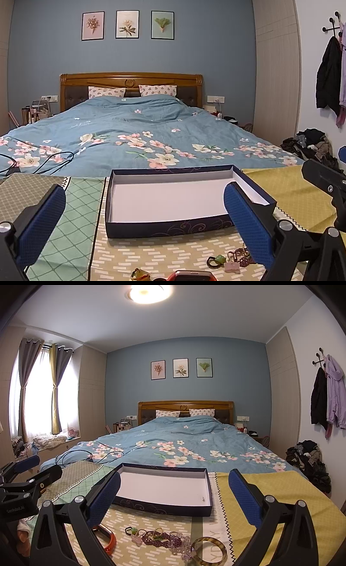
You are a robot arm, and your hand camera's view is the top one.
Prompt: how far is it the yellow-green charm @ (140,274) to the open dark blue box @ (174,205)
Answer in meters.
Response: 0.18 meters

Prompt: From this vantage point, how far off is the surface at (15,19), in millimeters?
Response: 1763 millimeters

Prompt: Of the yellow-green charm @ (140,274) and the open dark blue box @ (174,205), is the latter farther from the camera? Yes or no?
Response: Yes

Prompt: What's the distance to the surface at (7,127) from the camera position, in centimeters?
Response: 209 centimeters

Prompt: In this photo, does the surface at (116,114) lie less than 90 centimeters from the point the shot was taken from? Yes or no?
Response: No

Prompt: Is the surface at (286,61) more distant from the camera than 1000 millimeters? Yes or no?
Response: Yes

